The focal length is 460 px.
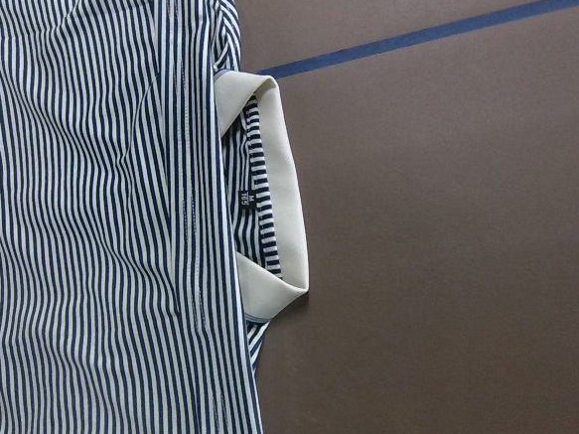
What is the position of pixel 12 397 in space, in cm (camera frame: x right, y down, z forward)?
(-21.4, 14.0, 35.6)

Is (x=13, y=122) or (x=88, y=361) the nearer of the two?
(x=88, y=361)

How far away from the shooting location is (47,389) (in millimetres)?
350

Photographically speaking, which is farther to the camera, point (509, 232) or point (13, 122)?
point (13, 122)

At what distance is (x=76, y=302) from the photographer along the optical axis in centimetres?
35.6

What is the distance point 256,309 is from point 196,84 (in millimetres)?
171

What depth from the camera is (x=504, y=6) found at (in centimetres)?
32.2

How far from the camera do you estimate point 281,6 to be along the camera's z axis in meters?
0.36

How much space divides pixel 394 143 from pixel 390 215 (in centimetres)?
5.1

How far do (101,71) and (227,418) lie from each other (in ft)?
0.94

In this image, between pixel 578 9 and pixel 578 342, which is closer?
pixel 578 342

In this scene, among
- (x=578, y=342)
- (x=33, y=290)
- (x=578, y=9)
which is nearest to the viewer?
(x=578, y=342)

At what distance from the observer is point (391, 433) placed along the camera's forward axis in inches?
11.73

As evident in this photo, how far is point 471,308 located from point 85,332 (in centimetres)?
27.8

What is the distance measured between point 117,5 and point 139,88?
79 millimetres

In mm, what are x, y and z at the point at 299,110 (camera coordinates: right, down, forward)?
(7, -79, 342)

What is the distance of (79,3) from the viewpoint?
390mm

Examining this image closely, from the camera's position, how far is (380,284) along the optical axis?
0.31 m

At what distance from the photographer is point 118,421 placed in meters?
0.33

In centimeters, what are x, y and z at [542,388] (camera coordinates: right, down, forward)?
(15.8, 10.7, 28.3)

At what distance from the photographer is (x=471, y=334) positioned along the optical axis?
0.973 feet

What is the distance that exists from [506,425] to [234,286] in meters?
0.19

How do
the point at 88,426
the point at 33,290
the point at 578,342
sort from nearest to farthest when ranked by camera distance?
1. the point at 578,342
2. the point at 88,426
3. the point at 33,290
